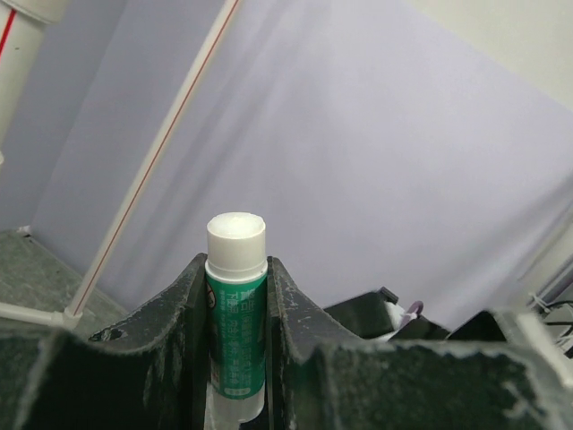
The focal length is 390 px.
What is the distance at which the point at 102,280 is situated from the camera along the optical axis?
0.935 metres

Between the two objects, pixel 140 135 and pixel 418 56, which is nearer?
pixel 418 56

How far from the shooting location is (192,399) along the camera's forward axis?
3.80 inches

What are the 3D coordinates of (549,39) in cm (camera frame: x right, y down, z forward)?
(50.1, -33.5, 77.3)

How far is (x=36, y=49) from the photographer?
0.641 feet

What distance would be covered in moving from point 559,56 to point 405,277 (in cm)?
51.6

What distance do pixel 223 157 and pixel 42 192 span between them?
18.91 inches

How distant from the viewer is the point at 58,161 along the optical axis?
0.898 meters

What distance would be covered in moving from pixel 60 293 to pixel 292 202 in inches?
21.47

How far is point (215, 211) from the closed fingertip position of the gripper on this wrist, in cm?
72.4

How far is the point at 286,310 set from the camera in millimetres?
91

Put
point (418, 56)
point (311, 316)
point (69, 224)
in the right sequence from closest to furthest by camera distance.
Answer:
1. point (311, 316)
2. point (418, 56)
3. point (69, 224)

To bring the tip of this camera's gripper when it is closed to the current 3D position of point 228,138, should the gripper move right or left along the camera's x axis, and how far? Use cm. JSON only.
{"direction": "left", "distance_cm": 10.8}

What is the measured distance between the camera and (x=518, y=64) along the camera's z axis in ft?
2.561

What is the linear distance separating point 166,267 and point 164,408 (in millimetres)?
875

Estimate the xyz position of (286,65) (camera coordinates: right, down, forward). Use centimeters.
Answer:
(-0.2, -30.4, 79.2)

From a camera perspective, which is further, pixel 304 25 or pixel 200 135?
pixel 200 135

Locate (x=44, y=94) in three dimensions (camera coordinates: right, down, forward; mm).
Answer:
(-493, -246, 747)

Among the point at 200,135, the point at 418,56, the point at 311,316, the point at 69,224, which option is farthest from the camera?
the point at 69,224

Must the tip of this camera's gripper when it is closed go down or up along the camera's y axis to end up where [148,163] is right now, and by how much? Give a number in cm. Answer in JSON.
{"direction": "up", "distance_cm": 10.3}

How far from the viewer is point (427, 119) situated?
783mm

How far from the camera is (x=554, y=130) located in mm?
767

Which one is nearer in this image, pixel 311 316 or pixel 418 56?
pixel 311 316

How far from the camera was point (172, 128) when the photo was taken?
604 millimetres

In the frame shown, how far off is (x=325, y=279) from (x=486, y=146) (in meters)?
0.417

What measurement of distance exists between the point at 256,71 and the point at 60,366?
2.704 feet

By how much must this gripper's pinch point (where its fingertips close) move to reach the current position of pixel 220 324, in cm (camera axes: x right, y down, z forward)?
(-0.4, 1.6, -2.7)
